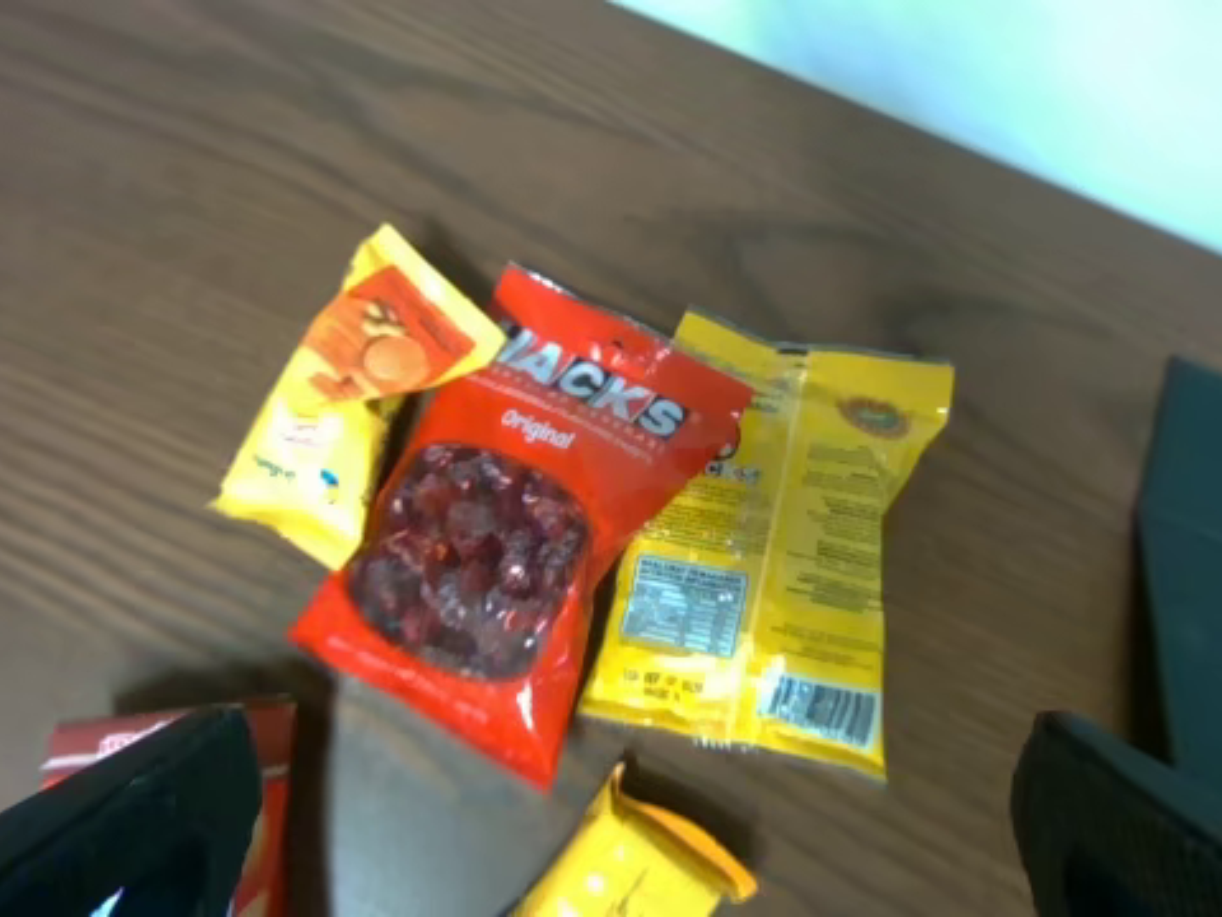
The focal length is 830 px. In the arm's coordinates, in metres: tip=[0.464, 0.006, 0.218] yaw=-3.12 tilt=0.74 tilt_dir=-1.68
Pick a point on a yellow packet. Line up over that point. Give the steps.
Yellow packet: at (739, 663)
Spot straight below the gripper: (562, 717)
Offset right in the image: about 0.062 m
Offset up in the image: about 0.018 m
Image right, in the arm's axes = (cos(yaw), sin(yaw)) = (cos(-3.12), sin(-3.12)) = (-1.000, -0.022)
Image up, in the arm's axes = (-sin(yaw), cos(yaw)) = (0.022, -1.000)
Move = offset right * image right + offset up * image up = 0.062 * (-1.000, -0.022) + 0.018 * (0.022, -1.000) = (-0.062, -0.019) m
New position = tip + move = (0.464, 0.006) + (-0.062, -0.019) = (0.402, -0.013) m
Distance to move = sqrt((-0.062)^2 + (-0.019)^2) = 0.065 m
Already lined up (within 0.02 m)? 0.065 >= 0.02, so no
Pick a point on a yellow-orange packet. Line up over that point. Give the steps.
Yellow-orange packet: at (642, 864)
Spot straight below the gripper: (562, 717)
Offset right in the image: about 0.029 m
Offset up in the image: about -0.049 m
Image right, in the arm's axes = (cos(yaw), sin(yaw)) = (cos(-3.12), sin(-3.12)) = (-1.000, -0.022)
Image up, in the arm's axes = (-sin(yaw), cos(yaw)) = (0.022, -1.000)
Move = offset right * image right + offset up * image up = 0.029 * (-1.000, -0.022) + (-0.049) * (0.022, -1.000) = (-0.030, 0.048) m
New position = tip + move = (0.464, 0.006) + (-0.030, 0.048) = (0.434, 0.054) m
Distance to move = sqrt((-0.030)^2 + 0.048^2) = 0.057 m
Already lined up (within 0.02 m)? 0.057 >= 0.02, so no
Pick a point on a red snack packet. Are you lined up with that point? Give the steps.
Red snack packet: at (563, 436)
Spot straight below the gripper: (562, 717)
Offset right in the image: about -0.002 m
Offset up in the image: about 0.099 m
Image right, in the arm's axes = (cos(yaw), sin(yaw)) = (cos(-3.12), sin(-3.12)) = (-1.000, -0.022)
Image up, in the arm's axes = (-sin(yaw), cos(yaw)) = (0.022, -1.000)
Move = offset right * image right + offset up * image up = -0.002 * (-1.000, -0.022) + 0.099 * (0.022, -1.000) = (0.004, -0.099) m
New position = tip + move = (0.464, 0.006) + (0.004, -0.099) = (0.468, -0.093) m
Distance to move = sqrt(0.004^2 + (-0.099)^2) = 0.099 m
Lined up (within 0.02 m)? 0.099 >= 0.02, so no
